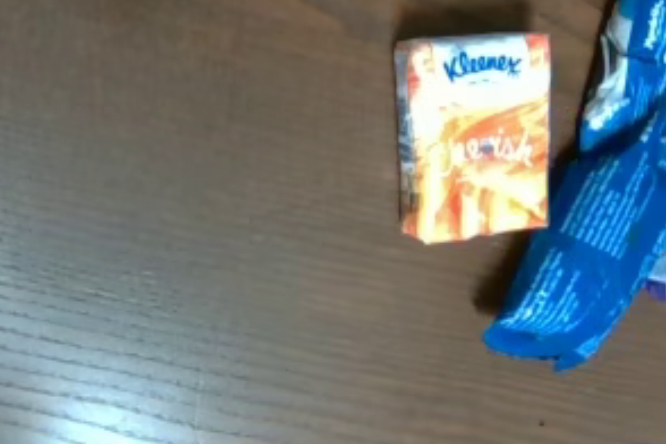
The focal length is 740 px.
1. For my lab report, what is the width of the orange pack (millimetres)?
Approximately 55 mm.
